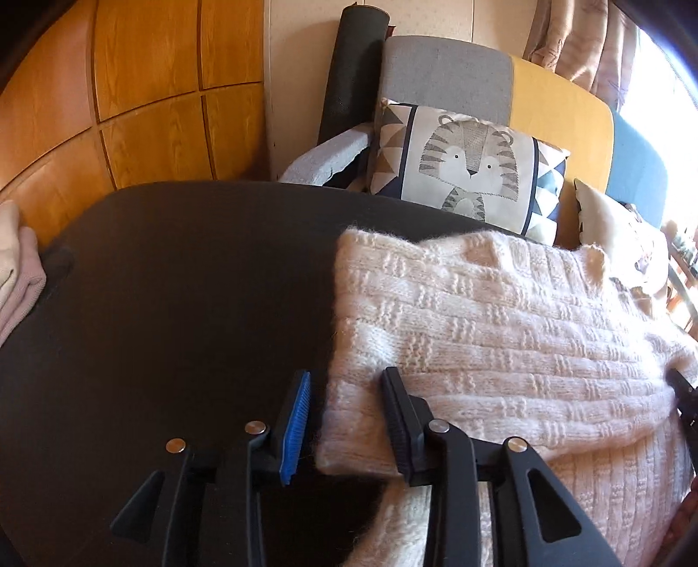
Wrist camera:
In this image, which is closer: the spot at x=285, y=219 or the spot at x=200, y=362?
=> The spot at x=200, y=362.
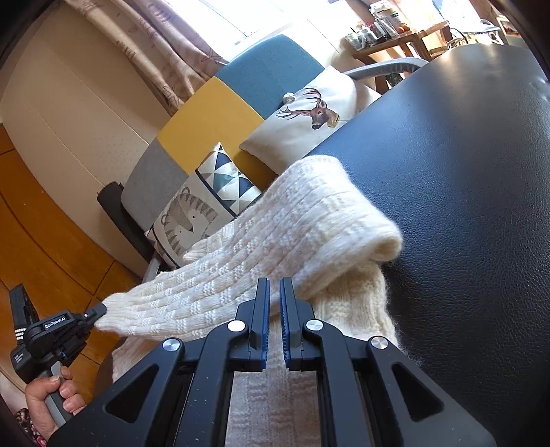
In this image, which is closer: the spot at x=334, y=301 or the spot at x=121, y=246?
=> The spot at x=334, y=301.
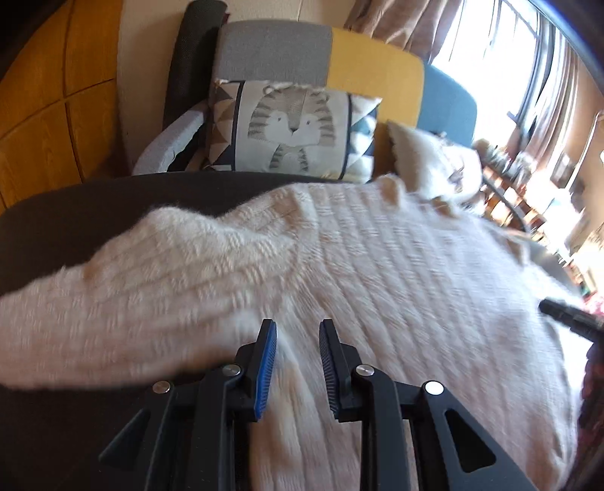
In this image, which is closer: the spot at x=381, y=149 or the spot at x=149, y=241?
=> The spot at x=149, y=241.
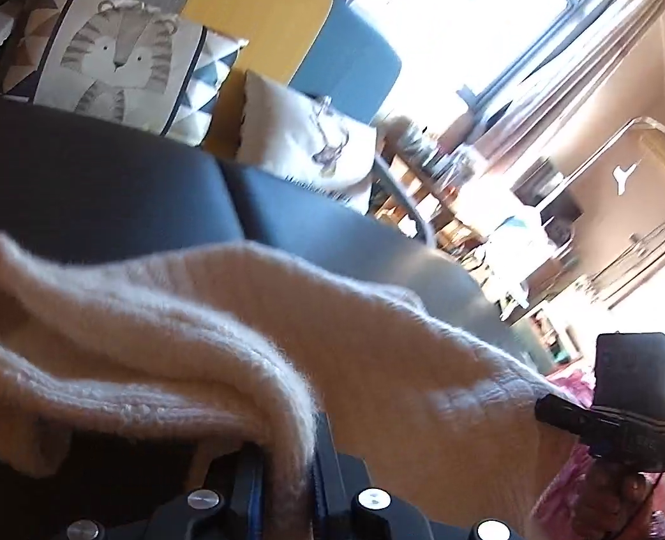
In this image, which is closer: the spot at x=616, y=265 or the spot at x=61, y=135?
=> The spot at x=61, y=135.
